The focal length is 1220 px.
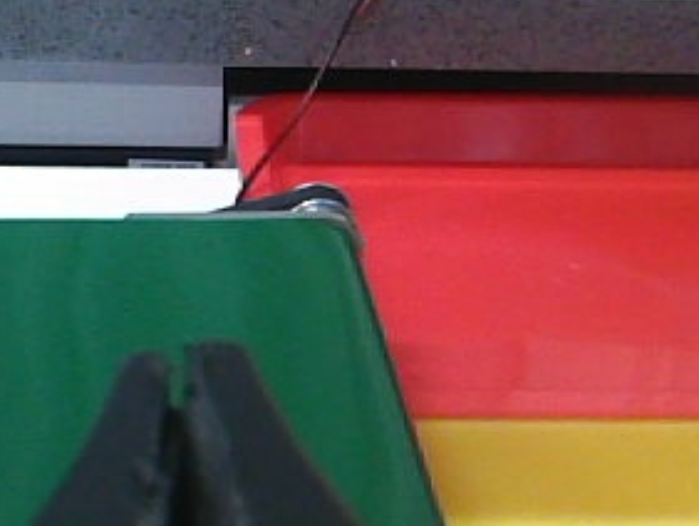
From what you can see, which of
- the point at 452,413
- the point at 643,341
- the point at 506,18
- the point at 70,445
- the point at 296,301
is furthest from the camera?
the point at 506,18

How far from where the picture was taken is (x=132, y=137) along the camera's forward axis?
0.597 m

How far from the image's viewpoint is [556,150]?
612mm

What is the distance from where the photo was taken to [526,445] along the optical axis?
39.5 centimetres

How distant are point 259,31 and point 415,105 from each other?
86mm

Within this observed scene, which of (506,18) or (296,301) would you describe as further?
(506,18)

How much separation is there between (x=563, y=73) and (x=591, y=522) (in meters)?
0.253

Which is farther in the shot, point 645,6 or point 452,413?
point 645,6

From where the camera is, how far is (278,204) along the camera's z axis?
16.75 inches

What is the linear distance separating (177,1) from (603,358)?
0.238m

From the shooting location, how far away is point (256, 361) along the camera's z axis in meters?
0.342

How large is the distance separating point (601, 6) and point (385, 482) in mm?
331

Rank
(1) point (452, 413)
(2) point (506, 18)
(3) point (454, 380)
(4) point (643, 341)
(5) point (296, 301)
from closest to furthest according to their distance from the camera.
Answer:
(5) point (296, 301), (1) point (452, 413), (3) point (454, 380), (4) point (643, 341), (2) point (506, 18)

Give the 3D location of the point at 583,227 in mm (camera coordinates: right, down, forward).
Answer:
(103, -17, 567)

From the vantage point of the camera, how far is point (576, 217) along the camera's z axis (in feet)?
1.890

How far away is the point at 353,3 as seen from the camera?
1.819 feet

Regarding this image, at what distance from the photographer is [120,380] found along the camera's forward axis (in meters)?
0.106

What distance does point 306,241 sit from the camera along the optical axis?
15.69 inches

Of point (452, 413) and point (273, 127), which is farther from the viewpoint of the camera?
point (273, 127)

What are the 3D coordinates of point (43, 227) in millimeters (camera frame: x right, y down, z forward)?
(-100, -11, 394)

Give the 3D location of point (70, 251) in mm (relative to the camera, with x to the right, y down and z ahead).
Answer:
(-88, -3, 382)

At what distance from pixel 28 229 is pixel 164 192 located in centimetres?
18.9

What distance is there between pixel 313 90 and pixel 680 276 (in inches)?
7.00
